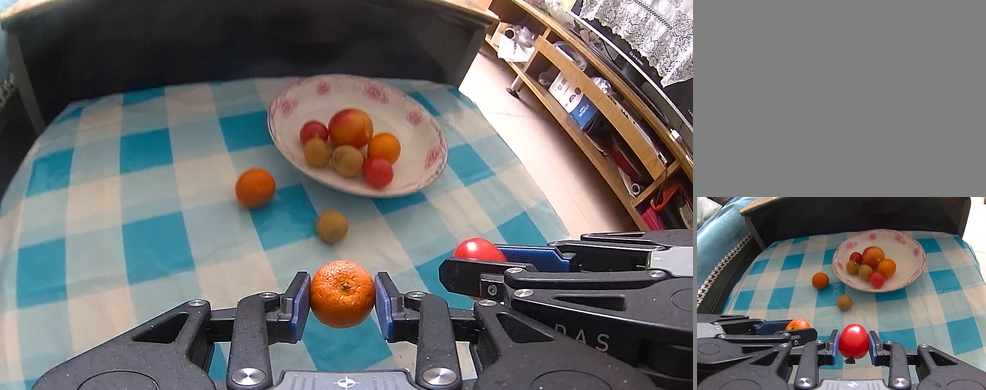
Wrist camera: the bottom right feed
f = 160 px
Quick one: depth of the small greenish-brown fruit @ (844, 302), in millimetres? Leave out the unit.
Answer:
269
Quick one: depth of the dark table @ (851, 198), in millimetres? Leave out the unit.
Answer:
325
Quick one: depth of the red tomato @ (853, 341), in millimetres? Leave out the unit.
Answer:
128
Quick one: depth of the white floral bowl @ (912, 248), in millimetres? Leave out the unit.
Answer:
312
Quick one: depth of the loose mandarin @ (820, 280), in millimetres? Leave out the unit.
Answer:
299
For a two-finger grasp, how wide is the loose mandarin @ (820, 280), in millimetres? Leave out the unit.
Answer:
35
How far should the jaws open to grab the small greenish-brown fruit @ (844, 302), in millimetres? Leave out the unit.
Answer:
26
